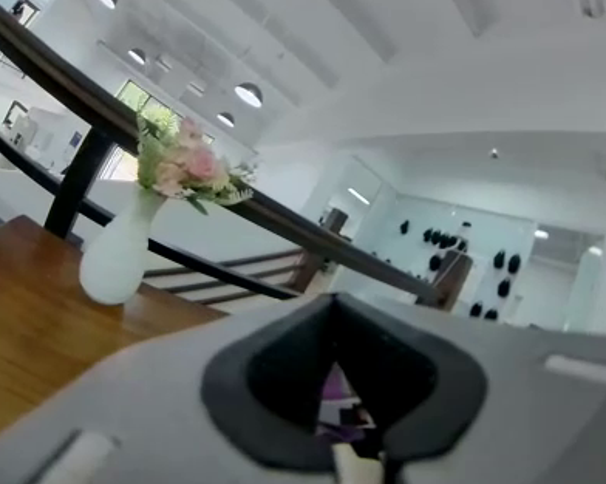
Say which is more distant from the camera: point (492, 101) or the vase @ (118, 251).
point (492, 101)

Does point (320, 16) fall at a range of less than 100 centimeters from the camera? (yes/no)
No

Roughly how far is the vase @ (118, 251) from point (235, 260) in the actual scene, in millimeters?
1873

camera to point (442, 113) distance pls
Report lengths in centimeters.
182.6

